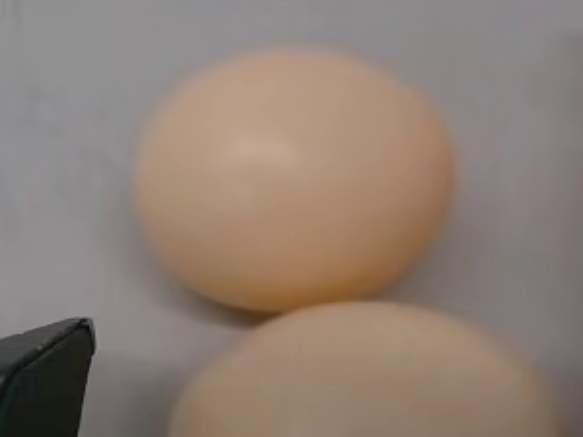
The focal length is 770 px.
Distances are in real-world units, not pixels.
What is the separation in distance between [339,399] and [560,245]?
6.9cm

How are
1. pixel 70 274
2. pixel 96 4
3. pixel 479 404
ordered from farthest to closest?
pixel 96 4 > pixel 70 274 > pixel 479 404

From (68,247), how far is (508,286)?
7.3 cm

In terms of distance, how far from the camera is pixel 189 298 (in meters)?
0.122

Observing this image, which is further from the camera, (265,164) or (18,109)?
(18,109)

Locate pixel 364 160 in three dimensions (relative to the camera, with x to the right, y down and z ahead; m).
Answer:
(0.010, -0.007, 0.102)

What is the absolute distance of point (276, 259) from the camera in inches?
4.02

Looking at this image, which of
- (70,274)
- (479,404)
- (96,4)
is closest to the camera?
(479,404)

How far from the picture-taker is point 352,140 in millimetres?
102

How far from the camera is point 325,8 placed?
16.4cm

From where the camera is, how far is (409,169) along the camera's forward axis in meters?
0.105

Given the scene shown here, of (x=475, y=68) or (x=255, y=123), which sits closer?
(x=255, y=123)

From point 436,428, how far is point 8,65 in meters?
0.107

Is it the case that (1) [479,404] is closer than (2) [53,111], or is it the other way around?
(1) [479,404]

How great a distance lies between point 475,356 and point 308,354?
0.020 metres

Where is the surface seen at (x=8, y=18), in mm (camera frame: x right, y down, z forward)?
(-55, -39, 152)

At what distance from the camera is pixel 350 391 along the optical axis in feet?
0.269

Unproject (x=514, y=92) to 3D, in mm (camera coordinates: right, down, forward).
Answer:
(44, -25, 155)

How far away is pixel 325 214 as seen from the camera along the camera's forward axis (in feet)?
0.329

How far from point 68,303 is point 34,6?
0.068m

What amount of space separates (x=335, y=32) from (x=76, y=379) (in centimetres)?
9.5

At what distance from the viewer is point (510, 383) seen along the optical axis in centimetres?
8.8

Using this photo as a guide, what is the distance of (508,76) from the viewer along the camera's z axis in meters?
0.158
